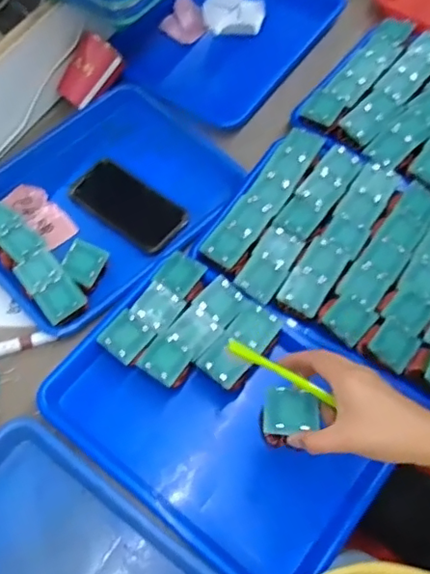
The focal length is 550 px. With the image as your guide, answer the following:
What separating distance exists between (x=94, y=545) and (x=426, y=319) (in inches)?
16.63

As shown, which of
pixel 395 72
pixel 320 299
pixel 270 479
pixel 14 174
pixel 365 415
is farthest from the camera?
pixel 395 72

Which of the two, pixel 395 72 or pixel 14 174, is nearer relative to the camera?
pixel 14 174

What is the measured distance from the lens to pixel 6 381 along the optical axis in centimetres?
59.5

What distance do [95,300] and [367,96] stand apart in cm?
46.5

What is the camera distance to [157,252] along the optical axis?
26.77 inches

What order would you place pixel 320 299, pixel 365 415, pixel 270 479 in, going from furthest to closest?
pixel 320 299 → pixel 270 479 → pixel 365 415

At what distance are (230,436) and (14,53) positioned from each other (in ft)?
1.80

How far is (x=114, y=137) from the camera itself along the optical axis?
0.78 metres

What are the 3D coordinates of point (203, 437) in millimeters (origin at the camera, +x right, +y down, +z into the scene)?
(-13, 162, 585)

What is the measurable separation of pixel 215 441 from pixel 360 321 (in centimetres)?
20.2

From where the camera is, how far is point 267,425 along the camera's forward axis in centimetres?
46.3

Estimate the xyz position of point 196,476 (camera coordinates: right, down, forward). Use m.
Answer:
(-0.020, 0.197, 0.565)

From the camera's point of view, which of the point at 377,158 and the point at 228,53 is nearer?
the point at 377,158

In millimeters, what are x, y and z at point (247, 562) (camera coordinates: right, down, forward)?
(30, 264, 518)

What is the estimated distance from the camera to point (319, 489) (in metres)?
0.54

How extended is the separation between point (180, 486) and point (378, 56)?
25.25 inches

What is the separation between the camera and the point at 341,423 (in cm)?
43.3

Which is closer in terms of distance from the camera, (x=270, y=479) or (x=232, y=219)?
(x=270, y=479)

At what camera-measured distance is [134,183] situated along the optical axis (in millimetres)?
736

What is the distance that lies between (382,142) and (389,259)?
17.5 cm

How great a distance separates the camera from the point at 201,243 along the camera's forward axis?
2.173 ft

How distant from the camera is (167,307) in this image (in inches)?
23.78
